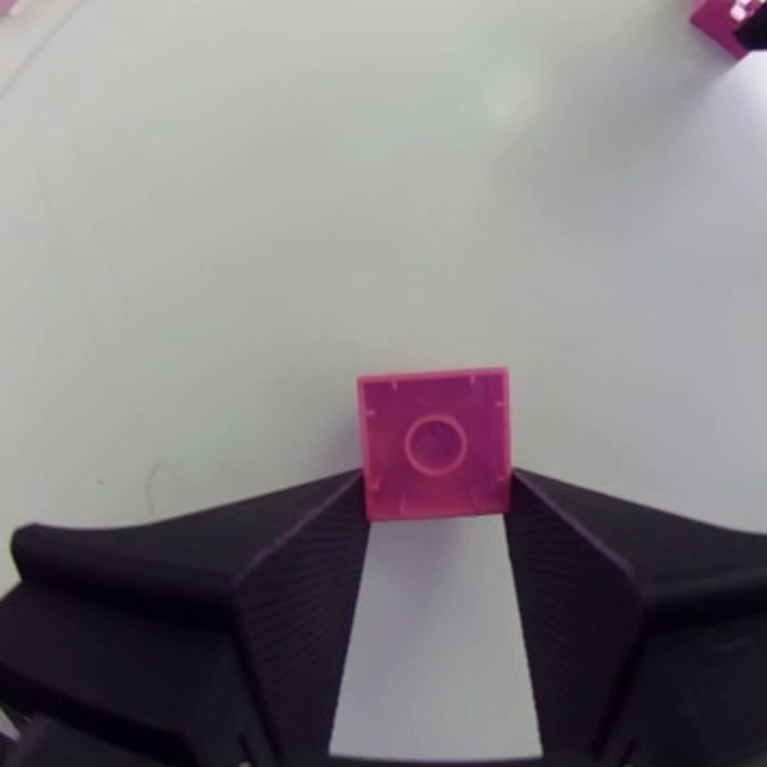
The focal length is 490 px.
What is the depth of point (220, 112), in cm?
13.6
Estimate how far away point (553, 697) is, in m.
0.06
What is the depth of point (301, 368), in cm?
13.3
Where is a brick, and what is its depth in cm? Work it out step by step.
Location: (439, 439)
Endpoints: (362, 449), (510, 440)
Span in pixels = sqrt((510 - 362)^2 + (449 - 440)^2) = 148 px
Actual span: about 3.3 cm
Depth = focal length * actual span / span in pixels = 490 * 3.3 / 148 = 10.9 cm
